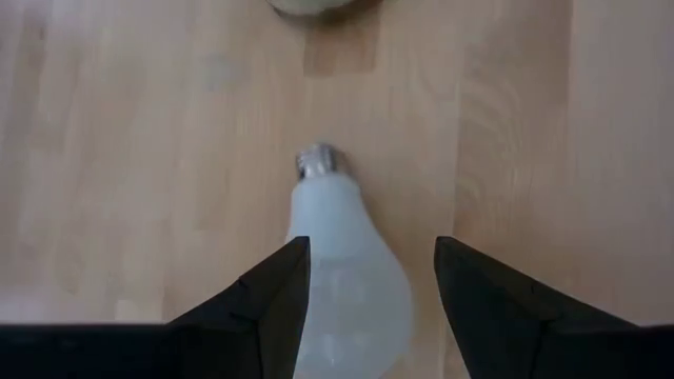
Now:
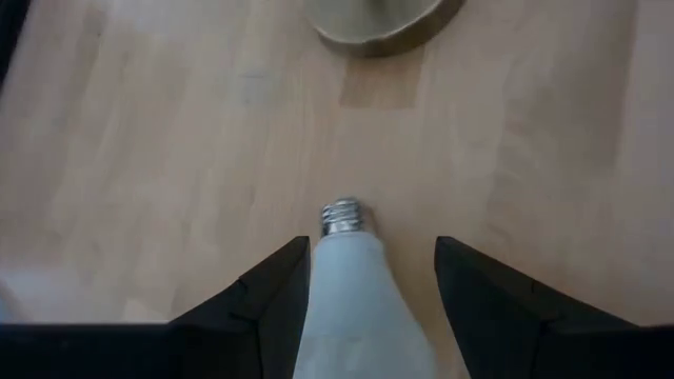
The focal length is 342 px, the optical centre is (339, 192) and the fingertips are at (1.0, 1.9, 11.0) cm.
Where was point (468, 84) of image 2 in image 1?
[425, 38]
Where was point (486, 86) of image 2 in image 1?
[442, 38]
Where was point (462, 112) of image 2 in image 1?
[423, 65]
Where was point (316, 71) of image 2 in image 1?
[276, 46]
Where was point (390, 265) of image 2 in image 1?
[367, 208]
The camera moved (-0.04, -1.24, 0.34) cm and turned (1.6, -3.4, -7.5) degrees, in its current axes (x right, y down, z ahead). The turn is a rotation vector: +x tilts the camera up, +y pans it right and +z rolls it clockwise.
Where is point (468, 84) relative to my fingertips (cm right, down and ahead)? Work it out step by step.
Match in image 1: (425, 38)
Lens distortion: small
Without the rotation = (425, 38) rotated by (-1.6, 3.4, 7.5) degrees = (465, 60)
Shift in y = 60 - 84 = -24 px
Pixels from centre = 60 - 192 = -132 px
Depth = (focal length * move down - pixels from centre * move ahead) / shift = (342 * (-1.24) - (-132) * 0.34) / (-24) = (-424.08 - (-44.88)) / (-24) = -379.2 / (-24) = 15.8 cm
Right of the camera = (x - centre x) * depth / focal length = (468 - 339) * 15.8 / 342 = 6.0 cm
Down from the camera = (y - centre y) * depth / focal length = (84 - 192) * 15.8 / 342 = -5.0 cm
From the fingertips = (right, down, depth) - fingertips = (6.0, -5.0, 15.8) - (1.0, 1.9, 11.0) = (5.0, -6.9, 4.8) cm
Is that point where the fingertips would close? no
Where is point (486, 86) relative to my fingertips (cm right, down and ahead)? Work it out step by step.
Match in image 1: (442, 38)
Lens distortion: small
Without the rotation = (442, 38) rotated by (-1.6, 3.4, 7.5) degrees = (482, 62)
Shift in y = 62 - 86 = -24 px
Pixels from centre = 62 - 192 = -130 px
Depth = (focal length * move down - pixels from centre * move ahead) / shift = (342 * (-1.24) - (-130) * 0.34) / (-24) = (-424.08 - (-44.2)) / (-24) = -379.88 / (-24) = 15.8 cm
Right of the camera = (x - centre x) * depth / focal length = (486 - 339) * 15.8 / 342 = 6.8 cm
Down from the camera = (y - centre y) * depth / focal length = (86 - 192) * 15.8 / 342 = -4.9 cm
From the fingertips = (right, down, depth) - fingertips = (6.8, -4.9, 15.8) - (1.0, 1.9, 11.0) = (5.8, -6.8, 4.8) cm
Is that point where the fingertips would close? no
